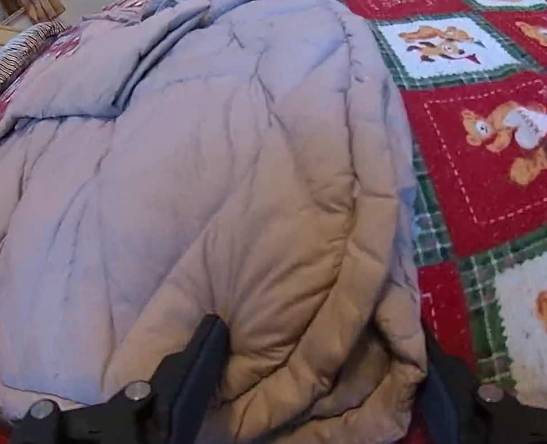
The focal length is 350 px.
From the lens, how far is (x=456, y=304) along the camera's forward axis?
106mm

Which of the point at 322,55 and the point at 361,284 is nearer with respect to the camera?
the point at 361,284

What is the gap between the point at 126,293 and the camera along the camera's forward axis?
0.422 feet

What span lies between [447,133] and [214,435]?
15.4 cm

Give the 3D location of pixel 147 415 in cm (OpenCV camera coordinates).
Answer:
(-3.1, 4.5, 6.9)

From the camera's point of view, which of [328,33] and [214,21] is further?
[214,21]

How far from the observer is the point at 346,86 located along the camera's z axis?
141 millimetres

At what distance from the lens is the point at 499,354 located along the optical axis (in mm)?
89

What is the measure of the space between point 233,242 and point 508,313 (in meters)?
0.096

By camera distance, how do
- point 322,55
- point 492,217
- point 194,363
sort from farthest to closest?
point 322,55, point 492,217, point 194,363

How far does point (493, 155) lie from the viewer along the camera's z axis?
0.409 feet

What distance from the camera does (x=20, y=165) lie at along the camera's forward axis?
21.3cm

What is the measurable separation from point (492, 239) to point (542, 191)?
0.100 ft

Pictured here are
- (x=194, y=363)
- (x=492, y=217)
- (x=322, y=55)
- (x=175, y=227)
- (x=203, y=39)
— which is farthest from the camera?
(x=203, y=39)

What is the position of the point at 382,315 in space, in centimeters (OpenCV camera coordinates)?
(3.0, 2.7, 9.3)

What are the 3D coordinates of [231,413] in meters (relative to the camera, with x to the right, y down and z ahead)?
(-0.014, 0.059, 0.097)

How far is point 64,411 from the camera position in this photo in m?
0.068

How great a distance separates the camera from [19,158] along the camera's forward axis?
22.2cm

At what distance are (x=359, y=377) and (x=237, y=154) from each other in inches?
3.82

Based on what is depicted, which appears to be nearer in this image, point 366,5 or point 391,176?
point 391,176

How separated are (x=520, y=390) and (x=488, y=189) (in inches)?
3.06

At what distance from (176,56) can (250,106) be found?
12.4 cm

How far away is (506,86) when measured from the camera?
14.0 centimetres
